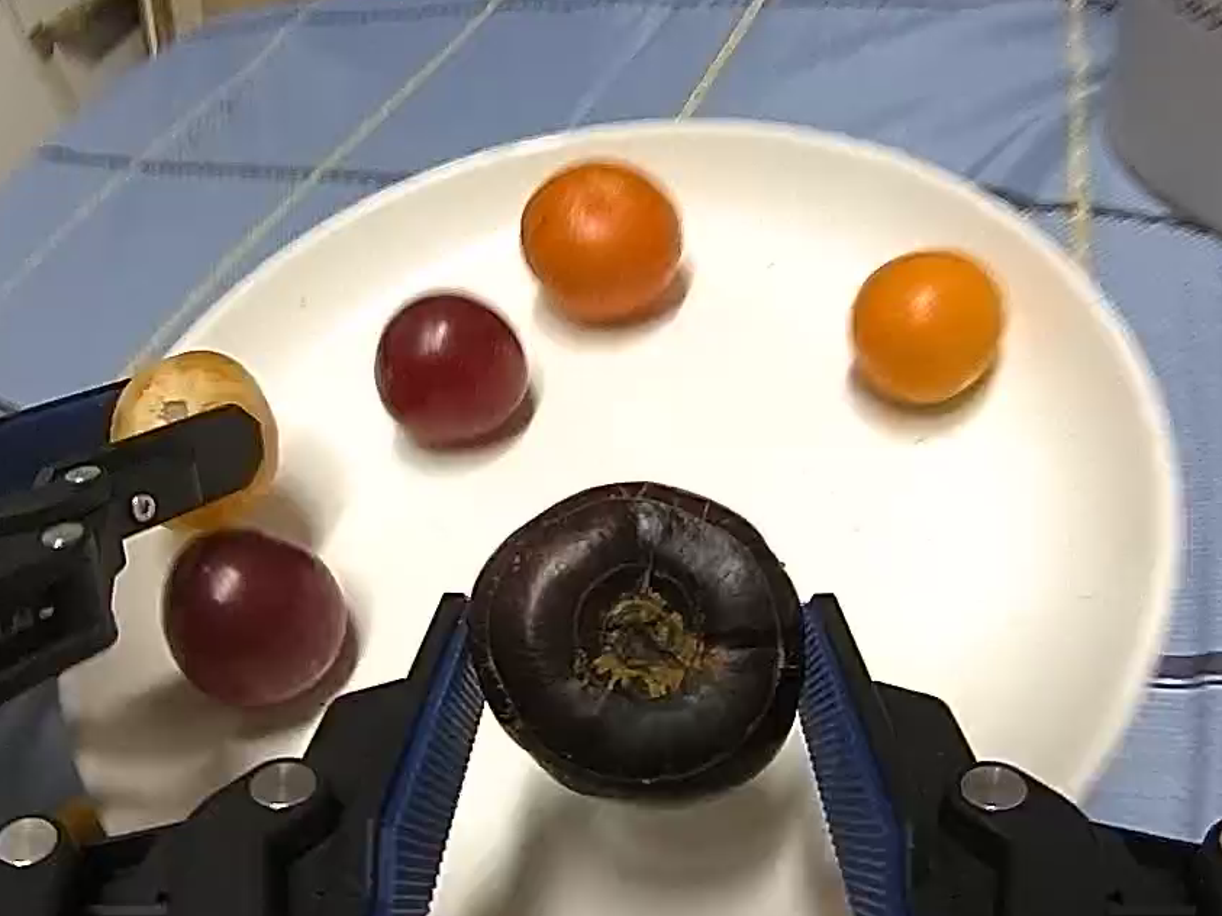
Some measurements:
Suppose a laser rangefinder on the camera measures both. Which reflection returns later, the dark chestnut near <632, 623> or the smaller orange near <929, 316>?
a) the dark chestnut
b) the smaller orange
b)
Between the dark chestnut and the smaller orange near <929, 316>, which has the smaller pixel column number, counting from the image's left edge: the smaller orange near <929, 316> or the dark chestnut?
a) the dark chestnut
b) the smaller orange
a)
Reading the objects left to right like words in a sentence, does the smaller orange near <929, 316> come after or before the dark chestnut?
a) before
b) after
b)
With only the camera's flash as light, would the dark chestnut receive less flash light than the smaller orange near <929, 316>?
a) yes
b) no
b)
